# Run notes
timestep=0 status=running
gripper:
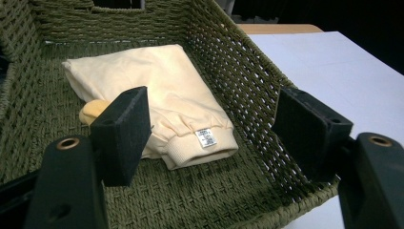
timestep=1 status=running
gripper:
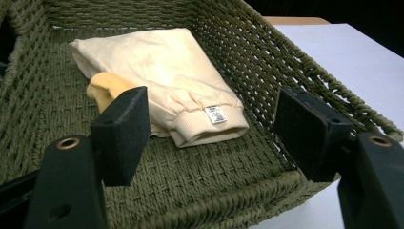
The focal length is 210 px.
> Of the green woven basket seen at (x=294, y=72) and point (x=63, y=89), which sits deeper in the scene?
point (x=63, y=89)
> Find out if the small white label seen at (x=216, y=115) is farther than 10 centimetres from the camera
yes
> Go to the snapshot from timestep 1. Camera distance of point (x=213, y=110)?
22.8 centimetres
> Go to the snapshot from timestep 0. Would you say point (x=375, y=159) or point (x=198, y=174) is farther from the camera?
point (x=198, y=174)
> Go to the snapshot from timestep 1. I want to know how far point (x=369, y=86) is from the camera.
42.1 centimetres
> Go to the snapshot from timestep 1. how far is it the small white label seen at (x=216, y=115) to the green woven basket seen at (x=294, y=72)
9.1 centimetres
